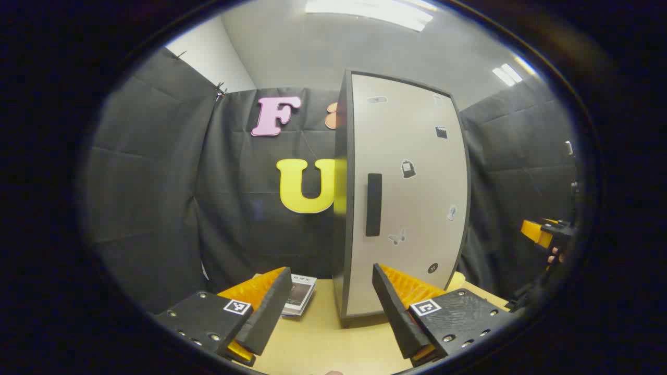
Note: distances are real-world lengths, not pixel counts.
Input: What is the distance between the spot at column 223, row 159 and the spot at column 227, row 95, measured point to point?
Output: ~621 mm.
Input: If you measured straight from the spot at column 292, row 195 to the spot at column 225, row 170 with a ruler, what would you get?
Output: ~436 mm.
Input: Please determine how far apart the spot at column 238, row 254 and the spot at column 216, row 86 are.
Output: ~1408 mm.
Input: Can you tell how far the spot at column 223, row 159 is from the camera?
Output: ~822 mm.
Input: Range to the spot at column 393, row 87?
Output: ~396 mm.
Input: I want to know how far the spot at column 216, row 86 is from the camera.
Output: ~833 mm.
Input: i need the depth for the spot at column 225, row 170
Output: ~818 mm.
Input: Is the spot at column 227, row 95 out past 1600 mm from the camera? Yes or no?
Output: No.
